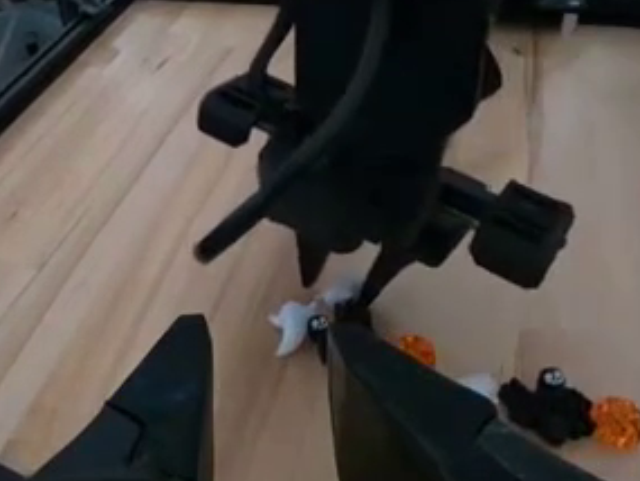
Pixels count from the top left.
distance from camera to the surface at (600, 176) = 49.5cm
range the surface at (23, 405) to the surface at (277, 327) = 13.7cm
Euclidean distance the surface at (369, 324) to the surface at (540, 252) = 11.1cm
the surface at (369, 324) z-depth = 39.5cm
3D dist the surface at (465, 205) to the surface at (600, 176) = 20.6cm
more remote of the surface at (465, 205) and the surface at (277, 327) = The surface at (277, 327)
distance camera to the surface at (540, 252) = 31.5cm
the surface at (90, 443) camera distance = 6.5cm
